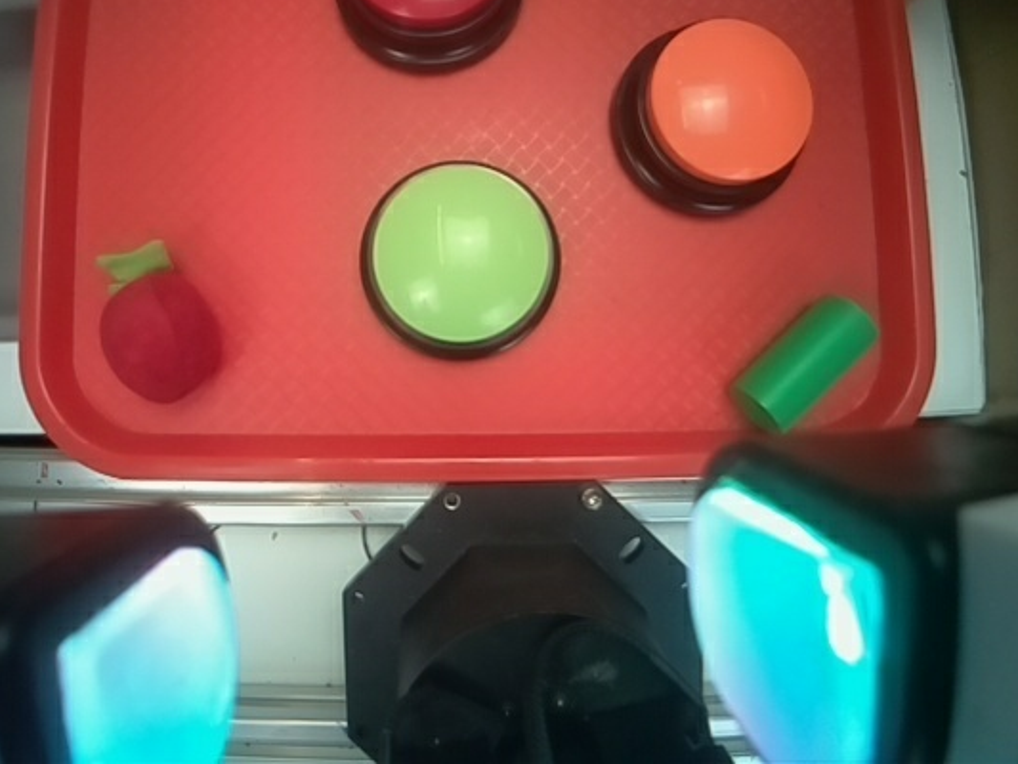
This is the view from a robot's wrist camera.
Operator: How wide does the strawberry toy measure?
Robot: ~4.4 cm
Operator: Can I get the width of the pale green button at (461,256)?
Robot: ~8.1 cm
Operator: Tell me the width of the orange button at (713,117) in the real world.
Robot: ~7.1 cm
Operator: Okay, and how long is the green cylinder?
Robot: ~6.6 cm
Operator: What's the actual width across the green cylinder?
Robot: ~3.1 cm
